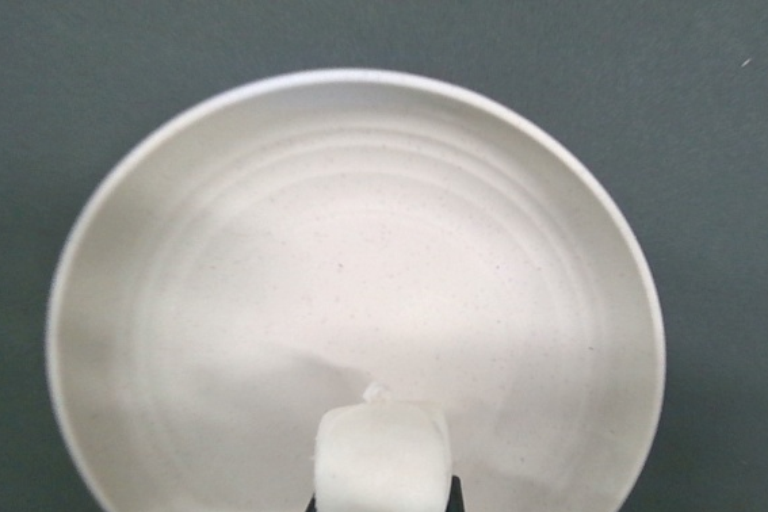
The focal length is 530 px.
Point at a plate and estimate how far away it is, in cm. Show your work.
Location: (321, 233)
Endpoints: (48, 324), (657, 305)
Apparent span = √((657 − 48)² + (324 − 305)²) = 609 px
True span ≈ 19.2 cm
Distance = focal length × true span / apparent span = 530 × 19.2 / 609 = 16.7 cm
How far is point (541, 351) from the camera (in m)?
0.192
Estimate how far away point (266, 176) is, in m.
0.165
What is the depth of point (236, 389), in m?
0.188
